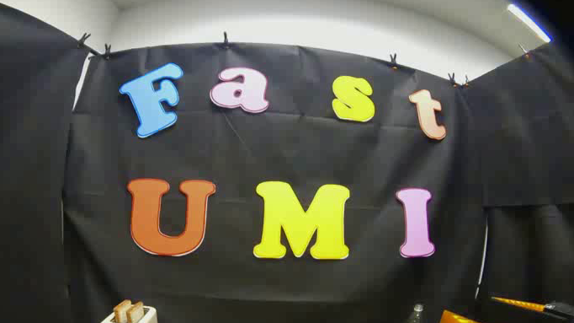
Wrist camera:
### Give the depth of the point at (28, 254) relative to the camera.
496 mm

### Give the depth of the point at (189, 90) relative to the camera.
959 mm

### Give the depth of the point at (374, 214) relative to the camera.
925 mm

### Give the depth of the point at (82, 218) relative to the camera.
714 mm

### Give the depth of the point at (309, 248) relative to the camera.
854 mm

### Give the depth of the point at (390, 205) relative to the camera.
943 mm

